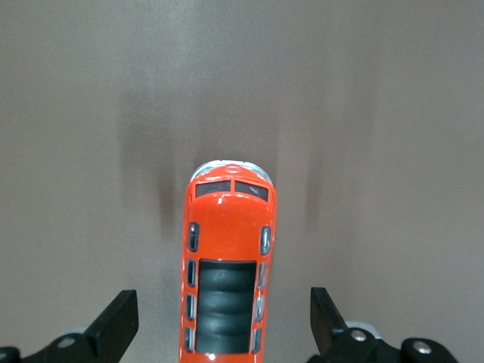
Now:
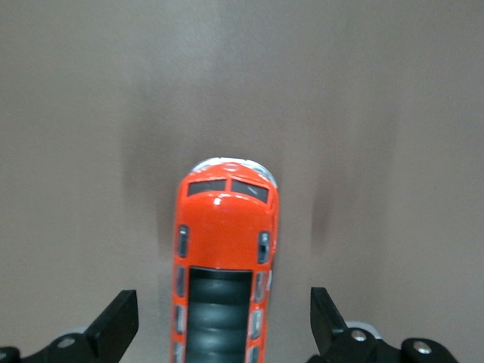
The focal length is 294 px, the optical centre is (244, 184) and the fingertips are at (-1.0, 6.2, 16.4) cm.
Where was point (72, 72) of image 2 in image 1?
[78, 80]
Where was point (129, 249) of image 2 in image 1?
[133, 245]
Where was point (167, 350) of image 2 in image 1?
[173, 338]
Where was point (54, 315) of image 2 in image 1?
[60, 311]
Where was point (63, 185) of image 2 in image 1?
[68, 187]
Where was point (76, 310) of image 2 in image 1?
[82, 305]
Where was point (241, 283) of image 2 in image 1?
[246, 273]
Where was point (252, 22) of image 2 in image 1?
[248, 35]
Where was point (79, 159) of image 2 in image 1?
[83, 162]
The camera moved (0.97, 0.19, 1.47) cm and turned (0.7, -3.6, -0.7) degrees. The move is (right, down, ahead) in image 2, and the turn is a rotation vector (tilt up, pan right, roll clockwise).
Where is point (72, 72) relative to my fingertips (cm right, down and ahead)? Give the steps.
Same point in image 1: (78, 80)
Lens distortion: small
Without the rotation = (78, 80) rotated by (-0.7, 3.6, 0.7) degrees = (103, 85)
Parallax in x = 103 - 72 = 31 px
Pixels from centre = 103 - 244 = -141 px
Depth = (focal length * move right - pixels from centre * move ahead) / parallax = (294 * 0.97 - (-141) * 1.47) / 31 = (285.18 - (-207.27)) / 31 = 492.45 / 31 = 15.9 cm
Right of the camera = (x - centre x) * depth / focal length = (72 - 244) * 15.9 / 294 = -9.3 cm
Down from the camera = (y - centre y) * depth / focal length = (72 - 184) * 15.9 / 294 = -6.1 cm
From the fingertips = (right, down, depth) - fingertips = (-9.3, -6.1, 15.9) - (-1.0, 6.2, 16.4) = (-8.3, -12.3, -0.5) cm
Would the fingertips close on that exact spot? no
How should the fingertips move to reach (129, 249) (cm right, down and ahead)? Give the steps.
Same point in image 1: (133, 245)
Lens distortion: small
Without the rotation = (133, 245) rotated by (-0.7, 3.6, 0.7) degrees = (153, 246)
Parallax in x = 153 - 129 = 24 px
Pixels from centre = 153 - 244 = -91 px
Depth = (focal length * move right - pixels from centre * move ahead) / parallax = (294 * 0.97 - (-91) * 1.47) / 24 = (285.18 - (-133.77)) / 24 = 418.95 / 24 = 17.5 cm
Right of the camera = (x - centre x) * depth / focal length = (129 - 244) * 17.5 / 294 = -6.8 cm
Down from the camera = (y - centre y) * depth / focal length = (249 - 184) * 17.5 / 294 = 3.9 cm
From the fingertips = (right, down, depth) - fingertips = (-6.8, 3.9, 17.5) - (-1.0, 6.2, 16.4) = (-5.8, -2.3, 1.1) cm
Would the fingertips close on that exact spot? no
